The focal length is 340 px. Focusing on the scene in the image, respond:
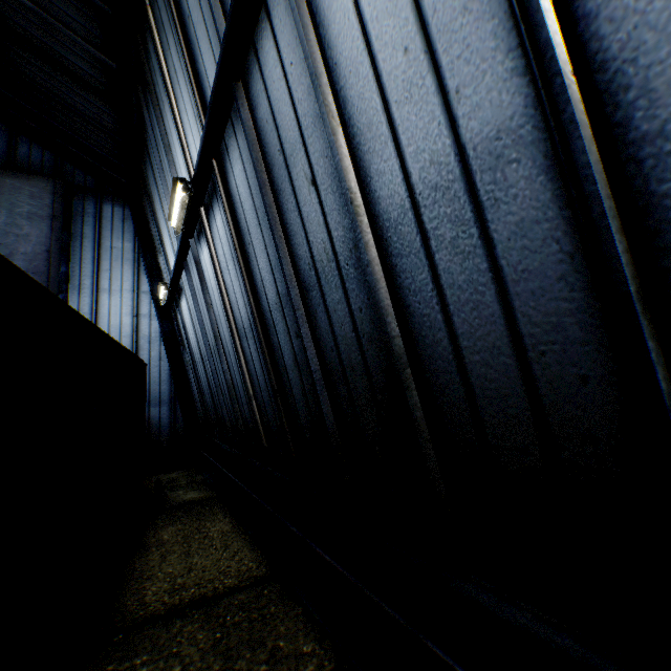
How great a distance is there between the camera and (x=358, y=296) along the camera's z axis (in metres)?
2.88

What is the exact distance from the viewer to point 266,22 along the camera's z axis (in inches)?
125

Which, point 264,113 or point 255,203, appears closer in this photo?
point 264,113

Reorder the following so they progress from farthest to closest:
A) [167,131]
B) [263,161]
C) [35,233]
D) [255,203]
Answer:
[35,233], [167,131], [255,203], [263,161]

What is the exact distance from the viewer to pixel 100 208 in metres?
12.8

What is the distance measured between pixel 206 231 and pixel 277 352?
3.14 metres

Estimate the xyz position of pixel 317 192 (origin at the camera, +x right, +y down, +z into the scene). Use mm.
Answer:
(-168, -1310, 3070)

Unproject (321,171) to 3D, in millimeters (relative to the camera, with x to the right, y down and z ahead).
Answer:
(-124, -1440, 2945)

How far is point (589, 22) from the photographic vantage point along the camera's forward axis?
128cm

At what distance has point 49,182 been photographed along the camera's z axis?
11.8 metres

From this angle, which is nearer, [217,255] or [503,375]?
[503,375]

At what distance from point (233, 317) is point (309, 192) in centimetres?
365

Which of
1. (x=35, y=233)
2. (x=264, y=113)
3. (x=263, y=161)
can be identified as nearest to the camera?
(x=264, y=113)

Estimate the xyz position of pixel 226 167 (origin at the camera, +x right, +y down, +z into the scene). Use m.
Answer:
(-1.58, -2.44, 4.87)

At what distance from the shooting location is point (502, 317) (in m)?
1.83

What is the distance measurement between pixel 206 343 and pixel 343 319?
6536 mm

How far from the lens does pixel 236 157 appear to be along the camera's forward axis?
450cm

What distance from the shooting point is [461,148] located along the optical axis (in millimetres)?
1819

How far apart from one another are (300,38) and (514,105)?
78.0 inches

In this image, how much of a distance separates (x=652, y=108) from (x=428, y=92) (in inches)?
43.4

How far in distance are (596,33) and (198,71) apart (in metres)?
5.56

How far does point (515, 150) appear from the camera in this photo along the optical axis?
1598 mm

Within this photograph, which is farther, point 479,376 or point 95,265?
point 95,265
